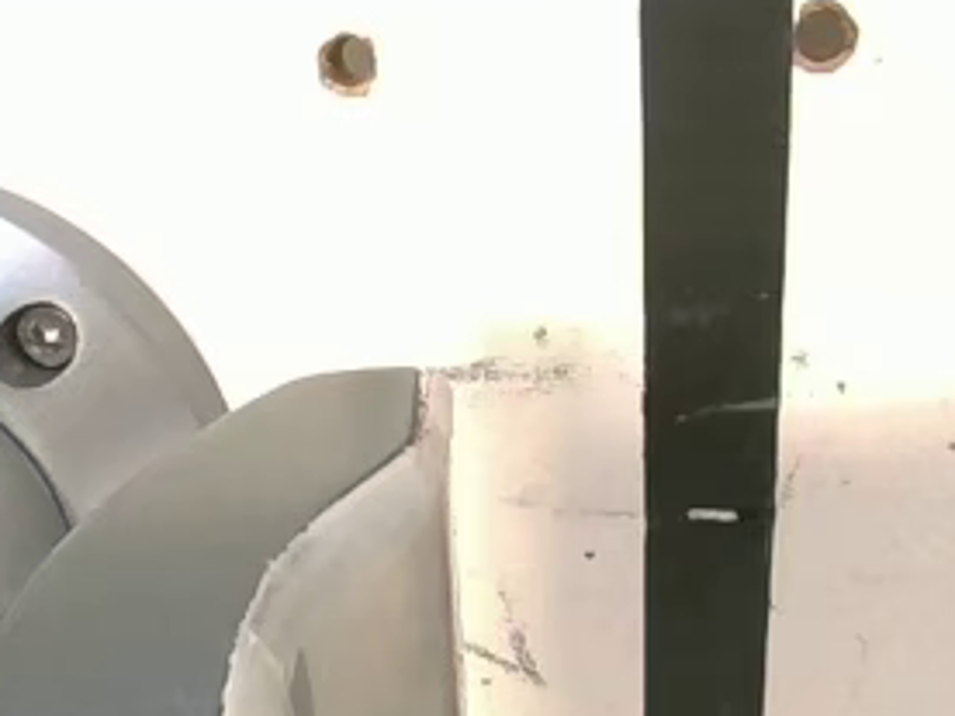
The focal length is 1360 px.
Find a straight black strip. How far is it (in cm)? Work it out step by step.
Location: (714, 402)
Endpoints: (643, 402), (775, 407)
Size in pixels = sqrt((775 - 643)^2 + (407 - 402)^2) = 132 px
Physical size: about 1.8 cm
Distance from the camera = focal length * physical size / size in pixels = 1360 * 1.8 / 132 = 18.5 cm
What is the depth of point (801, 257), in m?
0.172
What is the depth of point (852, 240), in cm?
17.0
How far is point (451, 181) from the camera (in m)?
0.176
